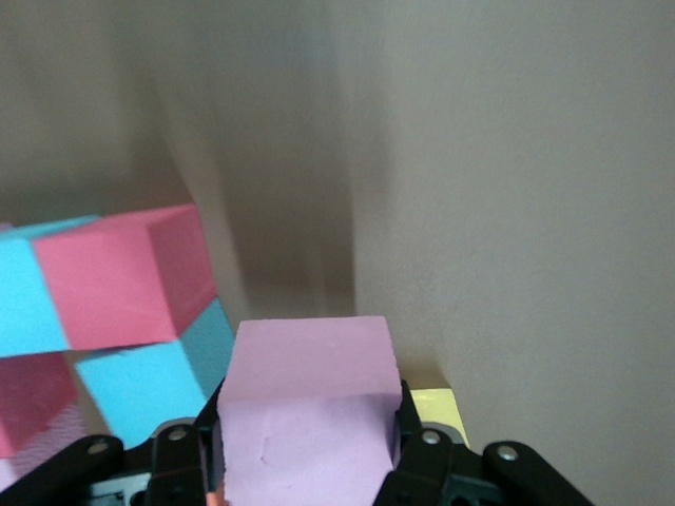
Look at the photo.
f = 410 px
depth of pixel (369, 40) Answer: 21.2 centimeters.
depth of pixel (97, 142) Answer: 23.6 centimeters.
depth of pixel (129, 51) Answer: 22.1 centimeters.
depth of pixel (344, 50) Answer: 21.4 centimeters.
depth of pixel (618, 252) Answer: 23.6 centimeters.
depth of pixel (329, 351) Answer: 15.2 centimeters.
